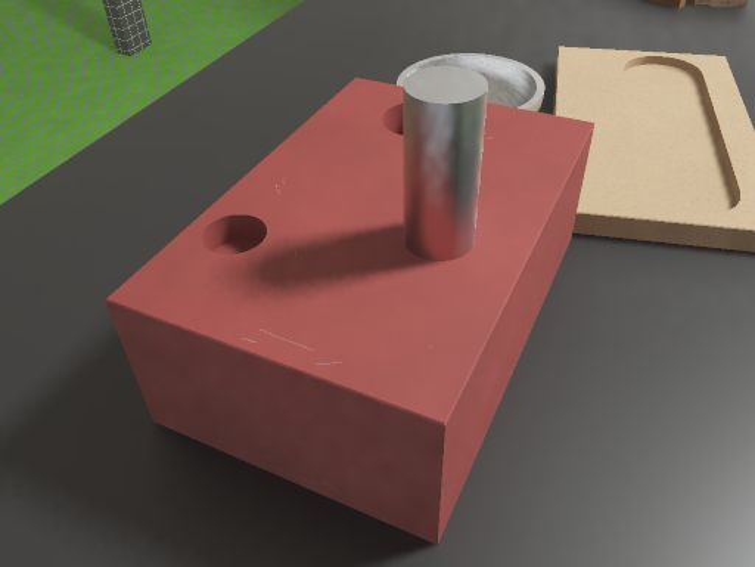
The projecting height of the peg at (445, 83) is 2 in.
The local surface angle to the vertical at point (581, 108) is 90 degrees.
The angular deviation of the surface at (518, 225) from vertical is 90 degrees.
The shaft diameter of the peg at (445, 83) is 1 in.
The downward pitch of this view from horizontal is 42 degrees.
